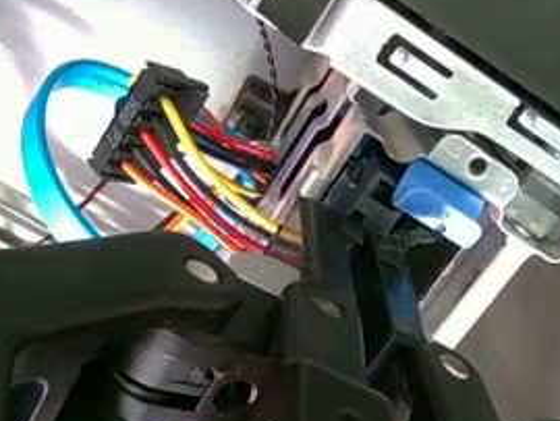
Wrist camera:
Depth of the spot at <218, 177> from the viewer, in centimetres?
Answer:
Approximately 16.4 cm
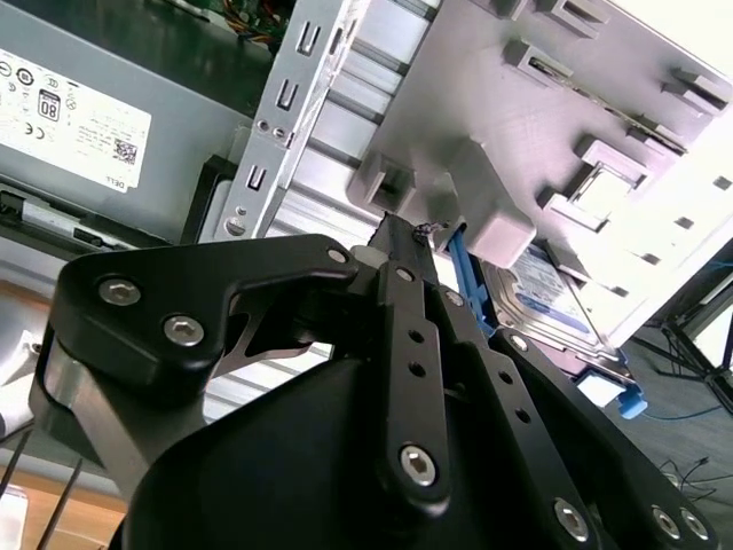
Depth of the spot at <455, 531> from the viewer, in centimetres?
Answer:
Approximately 6.4 cm
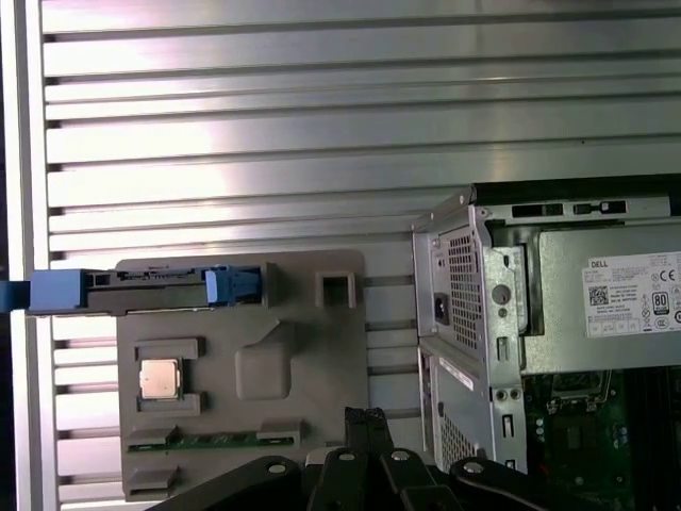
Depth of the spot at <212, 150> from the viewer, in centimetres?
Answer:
Approximately 38.1 cm
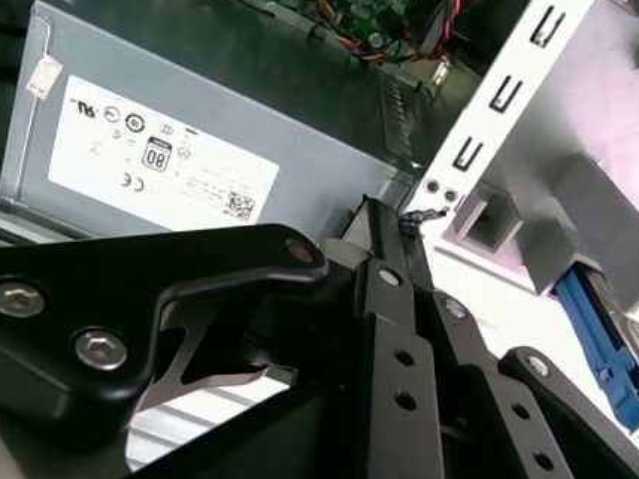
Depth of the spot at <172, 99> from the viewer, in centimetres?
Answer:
Approximately 20.7 cm
